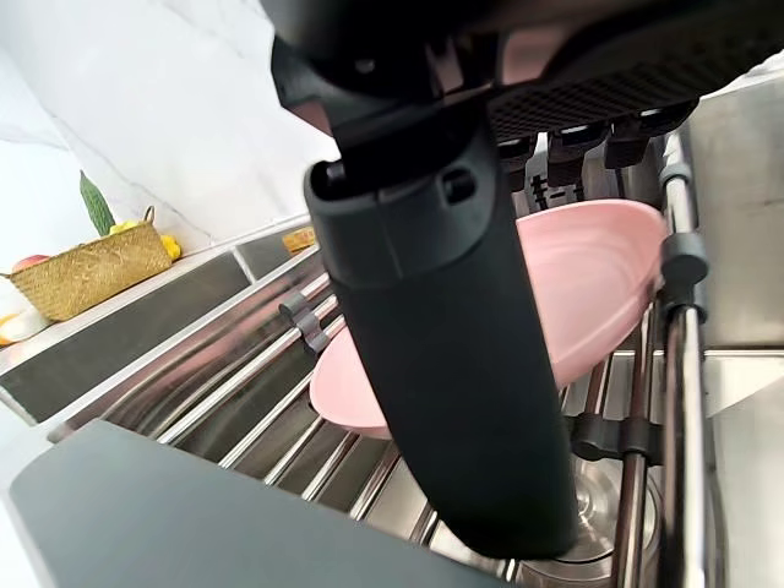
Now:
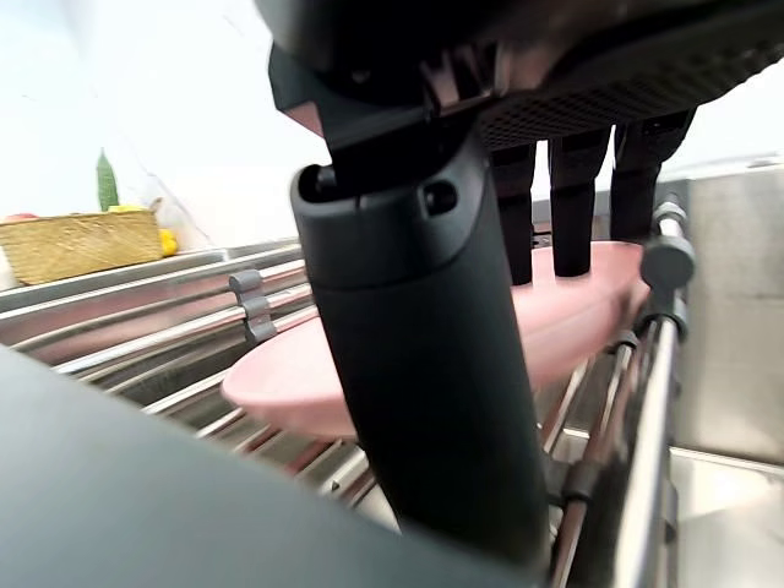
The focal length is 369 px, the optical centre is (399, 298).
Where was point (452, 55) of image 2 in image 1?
on the gripper
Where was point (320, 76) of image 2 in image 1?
on the gripper
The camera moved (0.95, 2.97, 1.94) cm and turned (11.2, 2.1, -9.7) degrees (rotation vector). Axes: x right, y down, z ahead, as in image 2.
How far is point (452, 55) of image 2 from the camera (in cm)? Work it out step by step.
Same point in image 1: it moves with the camera, so can't triangulate
Depth: about 4.5 cm
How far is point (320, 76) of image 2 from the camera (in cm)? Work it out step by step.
Same point in image 1: it moves with the camera, so can't triangulate
Depth: about 4.7 cm
